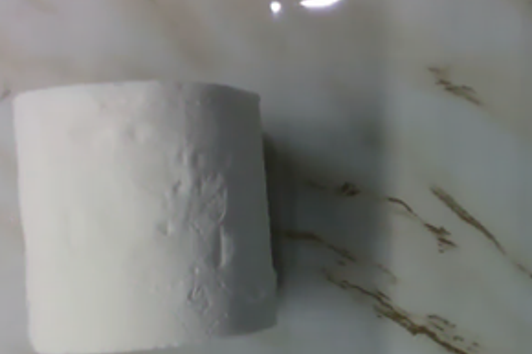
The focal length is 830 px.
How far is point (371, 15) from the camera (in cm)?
42.6
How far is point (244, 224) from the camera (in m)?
0.35
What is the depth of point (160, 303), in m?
0.33
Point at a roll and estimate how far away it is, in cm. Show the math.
Position in the image: (140, 160)
Opposite edges: (135, 83), (155, 348)
Apparent size = √((155 - 135)² + (348 - 83)²) = 266 px
Physical size ≈ 10.4 cm
Distance from the camera = focal length · physical size / apparent size = 830 · 10.4 / 266 = 32.5 cm
